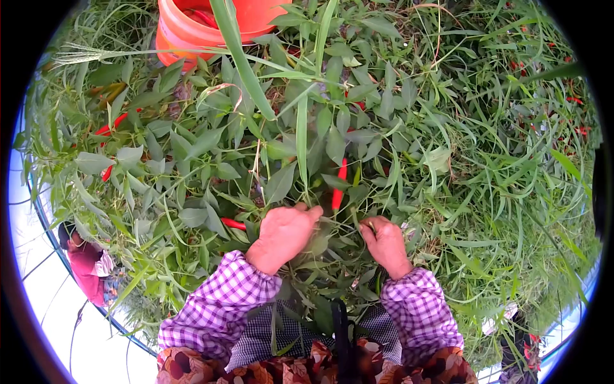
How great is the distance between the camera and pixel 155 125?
9.61 inches

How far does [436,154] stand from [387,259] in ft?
1.04

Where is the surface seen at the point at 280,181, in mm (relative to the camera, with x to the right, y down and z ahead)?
(-44, -16, 298)

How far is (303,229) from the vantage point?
0.29m

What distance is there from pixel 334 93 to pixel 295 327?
44.3 centimetres

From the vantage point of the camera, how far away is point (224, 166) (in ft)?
0.94

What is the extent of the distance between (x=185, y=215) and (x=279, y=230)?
0.552ft

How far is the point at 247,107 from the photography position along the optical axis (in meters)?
0.23

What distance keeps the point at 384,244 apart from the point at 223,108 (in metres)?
0.34

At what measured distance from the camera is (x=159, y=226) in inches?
10.14

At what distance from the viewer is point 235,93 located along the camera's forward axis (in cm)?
20.6

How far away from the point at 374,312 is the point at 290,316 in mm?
210

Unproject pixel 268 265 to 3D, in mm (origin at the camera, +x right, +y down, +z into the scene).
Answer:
(-58, 106, 265)

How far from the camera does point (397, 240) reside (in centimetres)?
31.5

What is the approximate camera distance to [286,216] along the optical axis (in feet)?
0.98

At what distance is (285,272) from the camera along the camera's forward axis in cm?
33.6

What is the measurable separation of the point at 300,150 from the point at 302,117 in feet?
0.10

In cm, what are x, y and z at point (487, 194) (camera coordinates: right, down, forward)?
(47.0, 0.6, 35.5)
